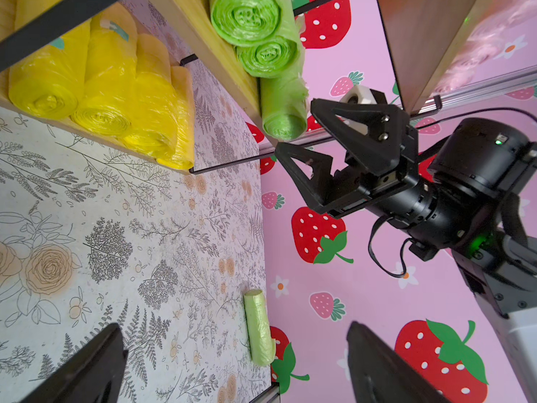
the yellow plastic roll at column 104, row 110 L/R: Left
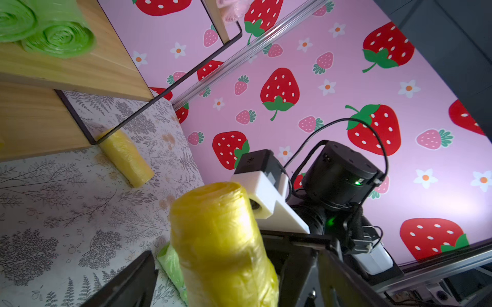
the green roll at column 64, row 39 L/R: Left
